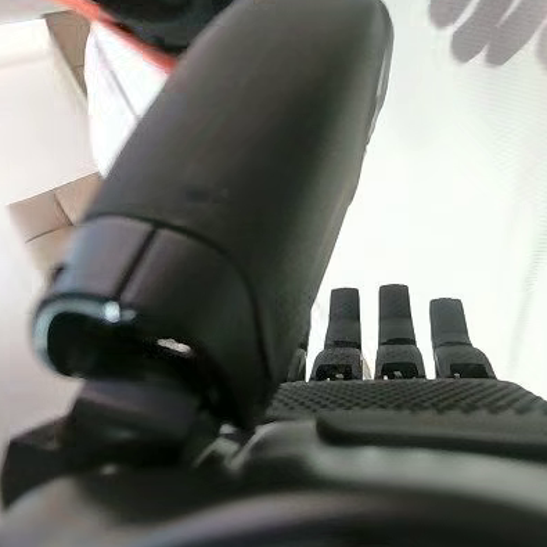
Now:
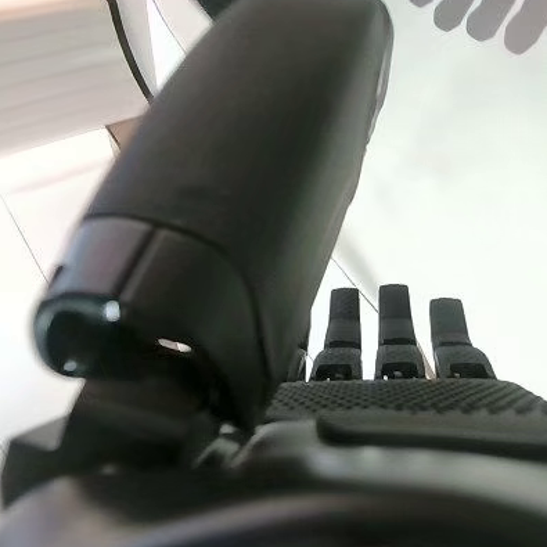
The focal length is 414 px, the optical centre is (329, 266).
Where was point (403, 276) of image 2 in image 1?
hidden
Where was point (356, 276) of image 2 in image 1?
hidden
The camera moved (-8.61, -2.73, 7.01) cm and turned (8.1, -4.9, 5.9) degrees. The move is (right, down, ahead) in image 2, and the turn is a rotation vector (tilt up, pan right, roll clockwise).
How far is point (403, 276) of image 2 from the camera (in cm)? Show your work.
Match in image 1: hidden, so can't triangulate
Estimated depth ≈ 46.3 cm
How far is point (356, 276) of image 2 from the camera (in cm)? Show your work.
Match in image 1: hidden, so can't triangulate
Estimated depth ≈ 53.7 cm
